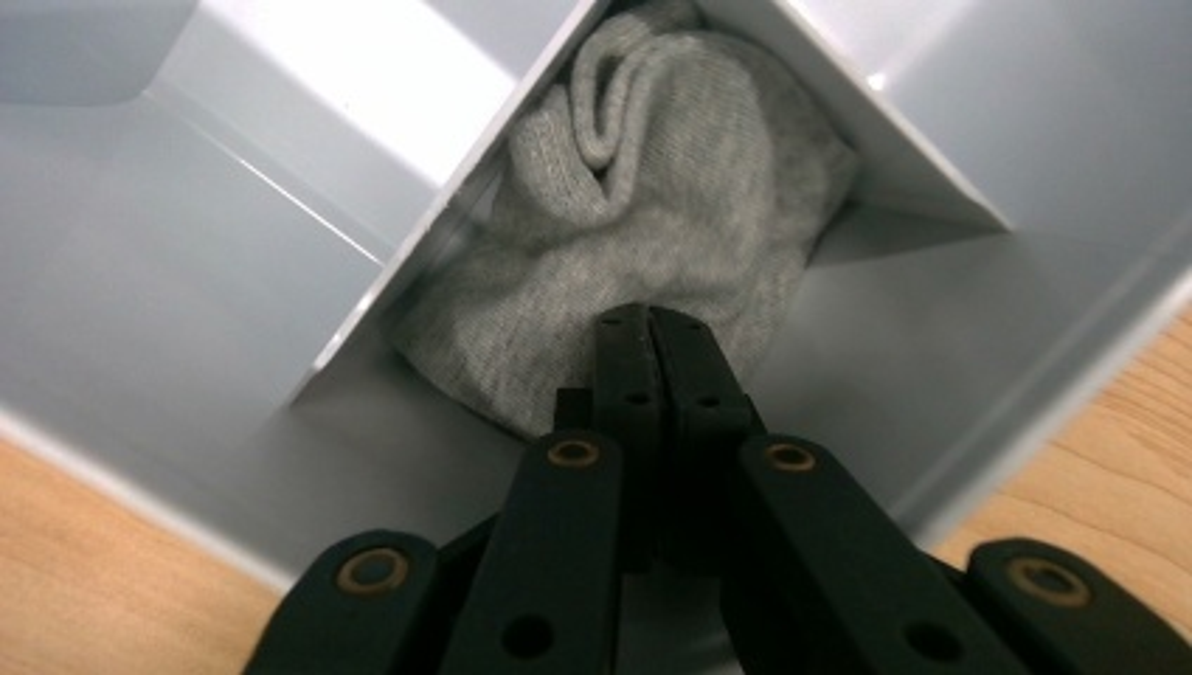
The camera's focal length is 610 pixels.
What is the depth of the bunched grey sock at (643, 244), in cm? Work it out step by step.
True span: about 5.0 cm
Edge pixels: (510, 164), (778, 325)
Span in the image = sqrt((778 - 510)^2 + (325 - 164)^2) = 313 px
Distance = focal length * true span / span in the image = 610 * 5.0 / 313 = 9.7 cm
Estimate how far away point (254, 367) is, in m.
0.080
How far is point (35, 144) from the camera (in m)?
0.091
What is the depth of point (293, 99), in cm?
12.0
